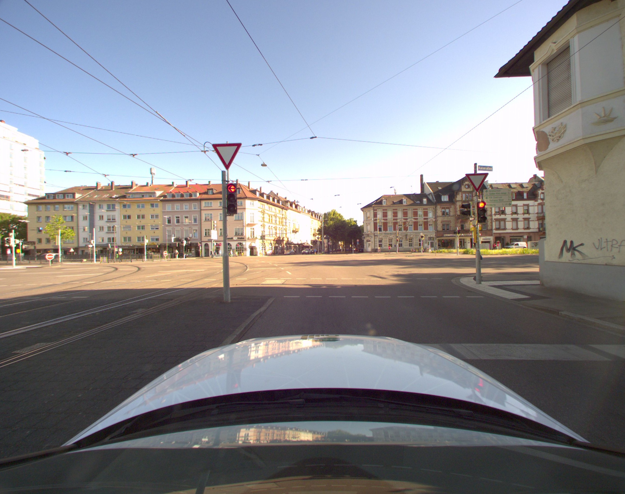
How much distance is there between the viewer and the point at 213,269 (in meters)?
16.2

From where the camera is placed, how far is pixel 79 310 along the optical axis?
18.6 ft

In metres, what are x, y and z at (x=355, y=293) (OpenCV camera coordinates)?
(1.23, 1.50, 7.41)

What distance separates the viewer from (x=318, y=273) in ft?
41.7

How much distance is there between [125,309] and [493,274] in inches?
548

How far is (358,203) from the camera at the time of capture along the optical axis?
22.7 meters

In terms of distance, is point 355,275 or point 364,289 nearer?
point 364,289

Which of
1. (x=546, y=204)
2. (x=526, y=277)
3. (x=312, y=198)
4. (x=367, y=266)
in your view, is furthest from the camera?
(x=312, y=198)

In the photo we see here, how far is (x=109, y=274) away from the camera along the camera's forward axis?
14.7m

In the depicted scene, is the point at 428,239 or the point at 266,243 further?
the point at 266,243

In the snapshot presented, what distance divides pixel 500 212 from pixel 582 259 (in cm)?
6359

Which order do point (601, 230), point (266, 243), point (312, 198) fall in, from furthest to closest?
point (266, 243) > point (312, 198) > point (601, 230)

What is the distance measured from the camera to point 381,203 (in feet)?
191

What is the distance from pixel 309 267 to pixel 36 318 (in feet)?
41.7

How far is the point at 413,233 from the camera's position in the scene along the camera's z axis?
57.3 metres

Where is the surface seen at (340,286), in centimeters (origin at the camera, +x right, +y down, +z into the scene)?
(86, 150, 861)

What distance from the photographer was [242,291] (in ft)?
25.7

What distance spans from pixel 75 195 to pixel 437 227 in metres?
91.3

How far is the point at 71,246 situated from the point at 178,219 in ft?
90.9

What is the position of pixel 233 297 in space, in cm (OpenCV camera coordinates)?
(-247, 151, 693)

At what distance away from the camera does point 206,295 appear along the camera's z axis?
7.29 m

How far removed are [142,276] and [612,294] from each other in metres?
18.7

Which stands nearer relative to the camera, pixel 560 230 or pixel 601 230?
pixel 601 230
